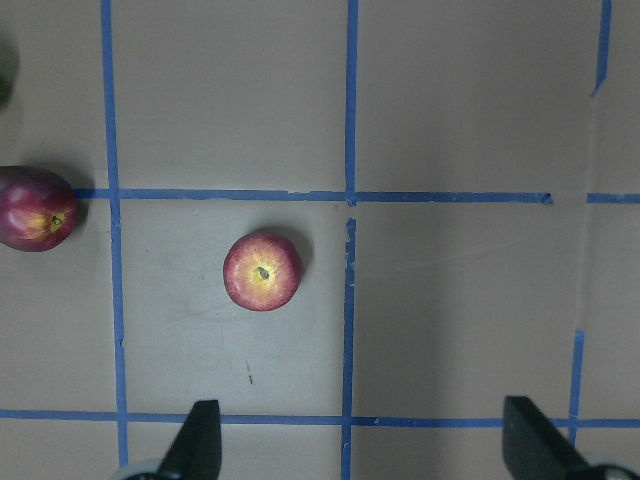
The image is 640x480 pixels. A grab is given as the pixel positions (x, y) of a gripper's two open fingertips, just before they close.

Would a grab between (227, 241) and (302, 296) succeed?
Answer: Yes

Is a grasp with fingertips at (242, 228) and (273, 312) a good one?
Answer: Yes

